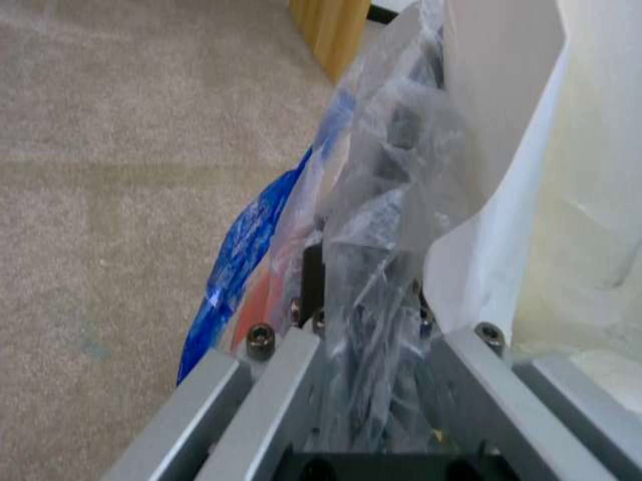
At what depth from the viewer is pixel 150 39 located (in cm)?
71.6

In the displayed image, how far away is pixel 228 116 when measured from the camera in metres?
0.666

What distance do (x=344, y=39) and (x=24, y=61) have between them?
2.174 feet

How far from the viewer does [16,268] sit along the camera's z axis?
376 millimetres

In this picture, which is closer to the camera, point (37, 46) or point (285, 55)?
point (37, 46)

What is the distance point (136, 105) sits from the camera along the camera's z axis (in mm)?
590

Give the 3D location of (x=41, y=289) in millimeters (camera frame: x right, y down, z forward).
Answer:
(-319, 44, 373)

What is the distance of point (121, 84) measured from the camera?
0.605 m

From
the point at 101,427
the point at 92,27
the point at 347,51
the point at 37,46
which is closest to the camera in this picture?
the point at 101,427

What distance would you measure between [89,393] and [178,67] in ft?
1.758

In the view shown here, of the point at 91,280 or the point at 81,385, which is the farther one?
the point at 91,280

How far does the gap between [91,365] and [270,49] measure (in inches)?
29.12

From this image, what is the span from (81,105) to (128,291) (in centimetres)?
30.0

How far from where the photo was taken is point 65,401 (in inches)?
12.87

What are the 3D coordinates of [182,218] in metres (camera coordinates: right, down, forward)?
(-0.207, -0.023, 0.496)

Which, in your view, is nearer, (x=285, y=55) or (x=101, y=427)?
(x=101, y=427)

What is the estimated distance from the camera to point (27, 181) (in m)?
0.437

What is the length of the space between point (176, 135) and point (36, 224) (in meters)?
0.237

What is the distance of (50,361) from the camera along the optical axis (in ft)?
1.115

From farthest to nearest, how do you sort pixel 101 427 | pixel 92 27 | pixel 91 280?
pixel 92 27 → pixel 91 280 → pixel 101 427

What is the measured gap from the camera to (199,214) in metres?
0.511

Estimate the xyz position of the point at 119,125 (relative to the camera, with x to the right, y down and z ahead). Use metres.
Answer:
(-0.337, -0.143, 0.550)

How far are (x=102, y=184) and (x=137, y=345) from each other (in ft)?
0.685
